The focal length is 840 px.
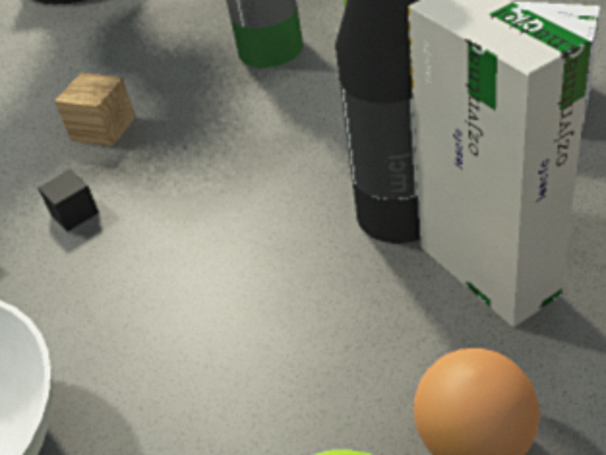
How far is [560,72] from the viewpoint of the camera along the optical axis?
38.5 centimetres

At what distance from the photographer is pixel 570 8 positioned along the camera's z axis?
23.84 inches

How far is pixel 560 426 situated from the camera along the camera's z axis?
445 millimetres

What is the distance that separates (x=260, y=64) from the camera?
2.407ft

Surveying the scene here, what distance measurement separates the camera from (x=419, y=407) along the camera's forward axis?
0.415 metres
